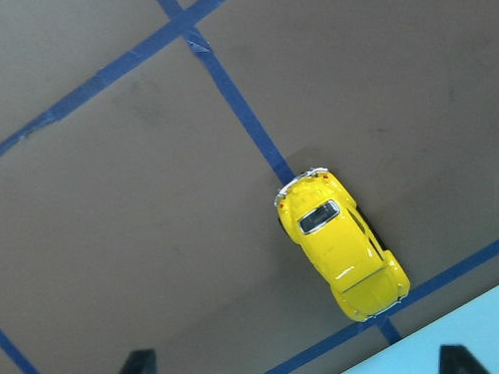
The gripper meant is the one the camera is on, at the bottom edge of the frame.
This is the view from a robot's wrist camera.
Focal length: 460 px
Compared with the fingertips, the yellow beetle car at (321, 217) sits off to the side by 1 in to the right.
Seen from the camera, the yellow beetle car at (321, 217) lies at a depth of 11 in.
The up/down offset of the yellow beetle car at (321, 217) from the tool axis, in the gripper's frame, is 1 in up.
